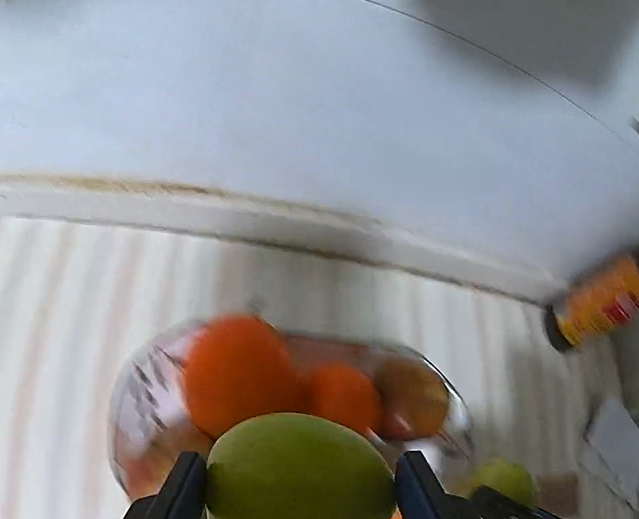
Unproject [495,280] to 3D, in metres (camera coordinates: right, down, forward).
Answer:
(0.202, 0.017, 0.450)

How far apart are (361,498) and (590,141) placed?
320 mm

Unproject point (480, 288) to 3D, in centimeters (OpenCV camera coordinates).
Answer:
(18.9, 2.8, 46.3)

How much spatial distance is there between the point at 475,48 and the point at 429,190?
0.476ft

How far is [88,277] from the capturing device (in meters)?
0.319

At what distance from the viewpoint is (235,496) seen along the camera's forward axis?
0.094 metres

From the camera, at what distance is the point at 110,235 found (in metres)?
0.345

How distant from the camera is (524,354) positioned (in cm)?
43.8

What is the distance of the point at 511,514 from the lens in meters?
0.177

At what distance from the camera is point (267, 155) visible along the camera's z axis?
12.19 inches

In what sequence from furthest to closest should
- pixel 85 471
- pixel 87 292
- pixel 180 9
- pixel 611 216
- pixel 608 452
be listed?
pixel 608 452 → pixel 611 216 → pixel 87 292 → pixel 85 471 → pixel 180 9

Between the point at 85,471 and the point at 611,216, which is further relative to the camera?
the point at 611,216

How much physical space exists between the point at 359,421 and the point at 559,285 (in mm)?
343

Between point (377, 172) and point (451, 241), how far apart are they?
0.130 m

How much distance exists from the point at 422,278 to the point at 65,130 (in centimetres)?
36.8

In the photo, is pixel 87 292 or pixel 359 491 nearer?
pixel 359 491

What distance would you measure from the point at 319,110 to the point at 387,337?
0.219m

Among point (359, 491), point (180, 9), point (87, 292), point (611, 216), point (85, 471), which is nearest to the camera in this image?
point (359, 491)

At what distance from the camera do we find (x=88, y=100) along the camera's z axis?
241mm

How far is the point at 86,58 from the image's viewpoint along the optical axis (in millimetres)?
211

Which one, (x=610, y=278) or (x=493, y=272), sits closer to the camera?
(x=610, y=278)

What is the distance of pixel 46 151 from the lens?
27.2 cm

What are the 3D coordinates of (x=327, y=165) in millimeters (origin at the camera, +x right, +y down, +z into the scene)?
(7, -74, 321)
